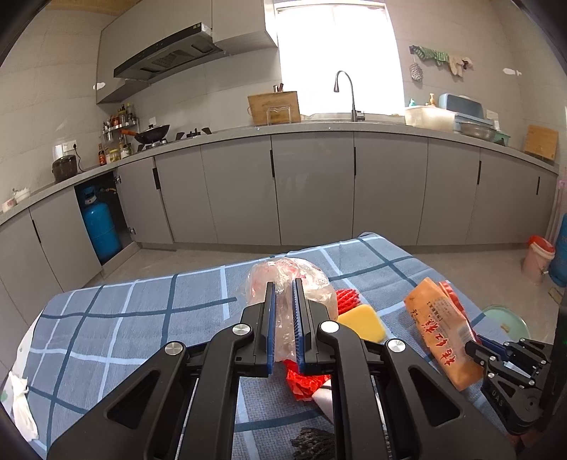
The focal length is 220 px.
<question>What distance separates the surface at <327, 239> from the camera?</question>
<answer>127.0 cm</answer>
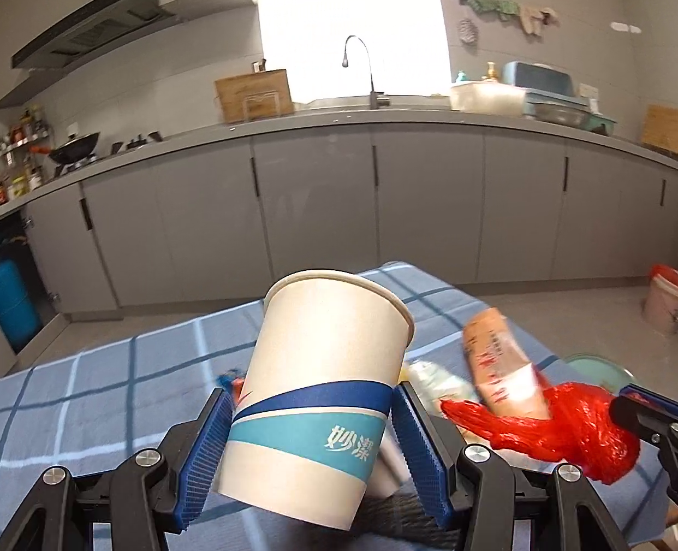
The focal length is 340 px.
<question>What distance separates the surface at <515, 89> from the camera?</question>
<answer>104.3 cm</answer>
